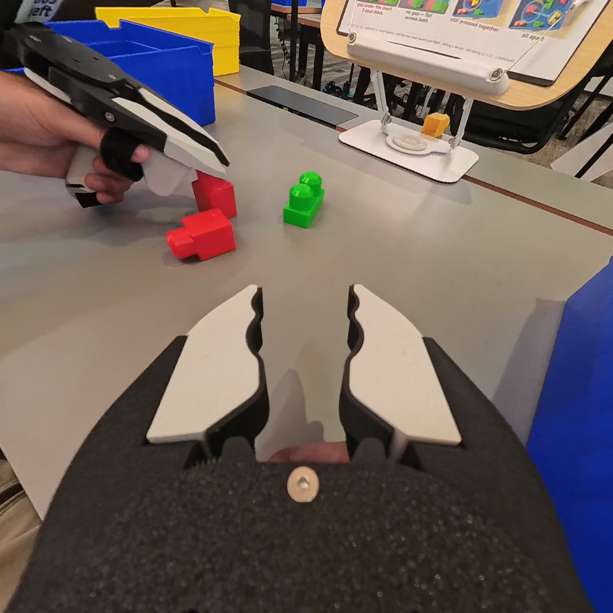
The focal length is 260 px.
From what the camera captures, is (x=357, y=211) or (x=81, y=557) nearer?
(x=81, y=557)

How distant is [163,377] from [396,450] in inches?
2.65

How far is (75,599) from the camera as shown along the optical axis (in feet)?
0.121

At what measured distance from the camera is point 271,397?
0.182 meters

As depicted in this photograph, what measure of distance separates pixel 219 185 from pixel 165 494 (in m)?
0.279

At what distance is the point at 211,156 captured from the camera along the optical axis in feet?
0.781

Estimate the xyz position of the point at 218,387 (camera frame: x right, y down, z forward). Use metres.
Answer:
(-0.025, 0.023, 0.073)

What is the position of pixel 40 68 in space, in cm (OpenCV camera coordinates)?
(-18.5, -16.5, 17.8)

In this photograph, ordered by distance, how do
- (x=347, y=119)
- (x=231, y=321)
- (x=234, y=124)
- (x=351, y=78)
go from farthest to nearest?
(x=351, y=78) → (x=347, y=119) → (x=234, y=124) → (x=231, y=321)

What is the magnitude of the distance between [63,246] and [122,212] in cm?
6.9

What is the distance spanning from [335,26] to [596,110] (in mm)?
5099

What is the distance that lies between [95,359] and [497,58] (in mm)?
502

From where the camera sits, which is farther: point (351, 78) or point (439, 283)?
point (351, 78)

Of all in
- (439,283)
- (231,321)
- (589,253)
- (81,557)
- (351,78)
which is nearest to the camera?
(81,557)

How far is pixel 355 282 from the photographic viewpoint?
259 mm

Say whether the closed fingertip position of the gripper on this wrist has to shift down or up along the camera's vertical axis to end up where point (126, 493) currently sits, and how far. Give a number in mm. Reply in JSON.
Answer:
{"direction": "down", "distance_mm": 47}

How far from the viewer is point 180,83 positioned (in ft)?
1.251

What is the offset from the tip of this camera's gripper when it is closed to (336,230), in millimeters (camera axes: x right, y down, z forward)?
(36, -80, 162)

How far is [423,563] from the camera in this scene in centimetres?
4.0

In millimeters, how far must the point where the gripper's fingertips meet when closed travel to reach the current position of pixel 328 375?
83

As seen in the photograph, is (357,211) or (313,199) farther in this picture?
(357,211)

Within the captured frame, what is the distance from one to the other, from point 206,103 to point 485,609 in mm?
588

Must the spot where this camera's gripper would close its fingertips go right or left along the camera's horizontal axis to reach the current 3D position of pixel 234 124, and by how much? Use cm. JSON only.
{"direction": "left", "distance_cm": 13.2}

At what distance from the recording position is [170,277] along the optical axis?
0.241 meters

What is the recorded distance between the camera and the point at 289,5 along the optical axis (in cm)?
208.3

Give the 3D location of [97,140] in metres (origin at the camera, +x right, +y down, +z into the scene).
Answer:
(-0.167, -0.133, 0.205)

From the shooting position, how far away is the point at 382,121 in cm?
49.1
